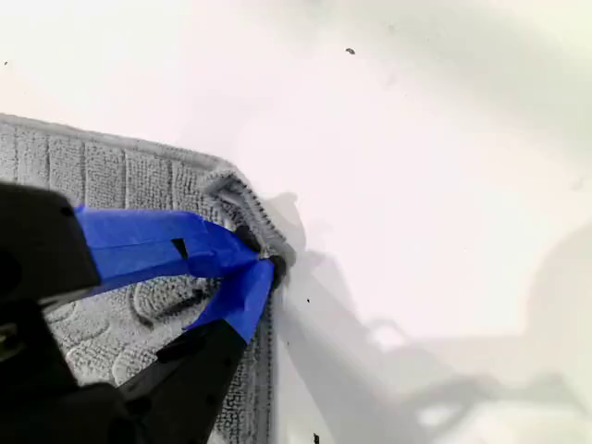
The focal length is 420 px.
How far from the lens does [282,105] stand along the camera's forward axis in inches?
6.30

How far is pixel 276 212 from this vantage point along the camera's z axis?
0.520ft
